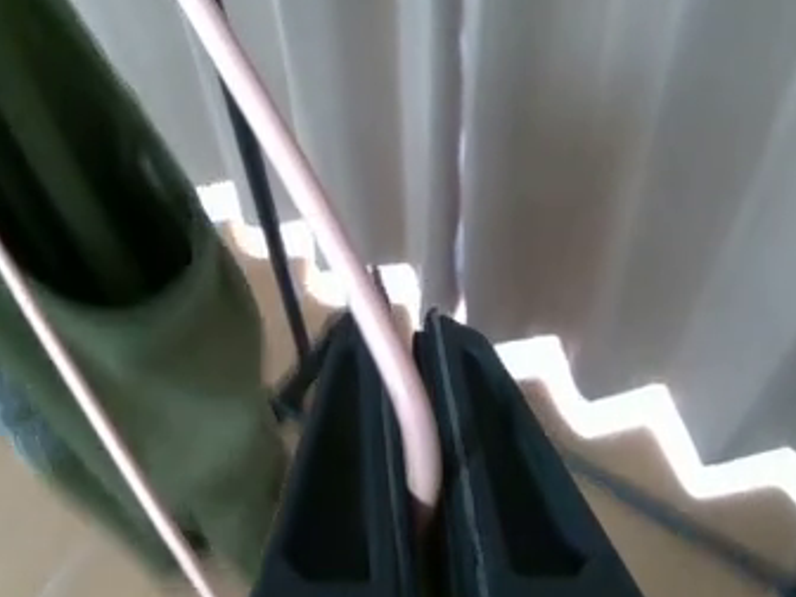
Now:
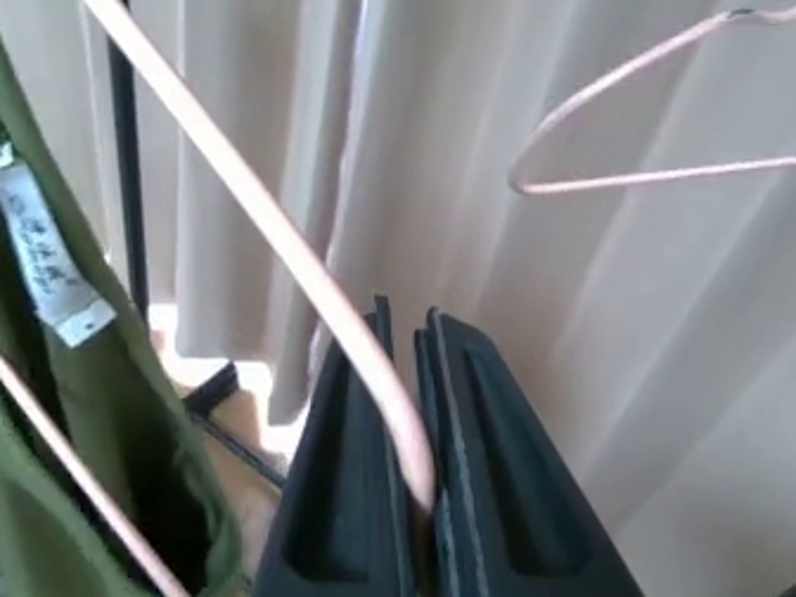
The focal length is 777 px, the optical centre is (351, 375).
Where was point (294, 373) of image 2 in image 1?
[443, 270]
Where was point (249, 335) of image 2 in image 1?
[389, 239]
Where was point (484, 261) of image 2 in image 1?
[642, 128]
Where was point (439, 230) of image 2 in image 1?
[585, 102]
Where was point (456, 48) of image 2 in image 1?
out of view
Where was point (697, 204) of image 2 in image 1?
out of view
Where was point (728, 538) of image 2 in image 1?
out of view
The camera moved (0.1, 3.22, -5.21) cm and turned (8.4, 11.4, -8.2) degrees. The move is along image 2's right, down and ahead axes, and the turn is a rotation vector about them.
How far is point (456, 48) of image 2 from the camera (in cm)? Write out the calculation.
In image 1: out of view, so can't triangulate
Depth by eye: about 65.4 cm
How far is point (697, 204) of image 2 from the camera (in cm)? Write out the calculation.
In image 1: out of view, so can't triangulate
Depth by eye: about 65.5 cm
